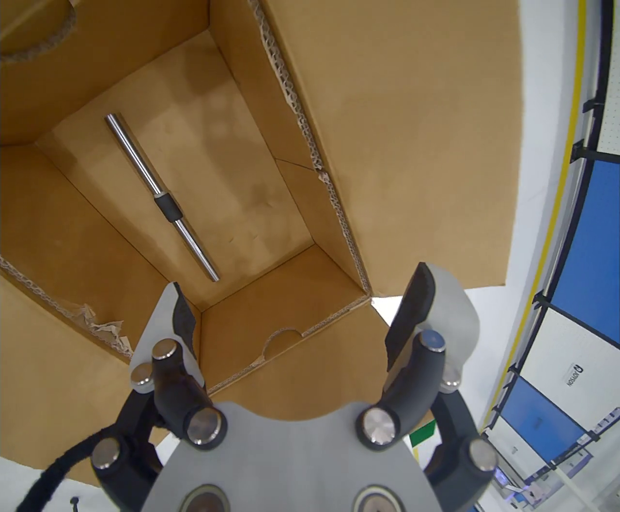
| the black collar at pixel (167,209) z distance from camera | 28.2 cm. |
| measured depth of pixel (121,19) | 13.4 cm. |
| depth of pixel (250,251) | 35.9 cm. |
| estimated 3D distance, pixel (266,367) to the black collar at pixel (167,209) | 22.0 cm. |
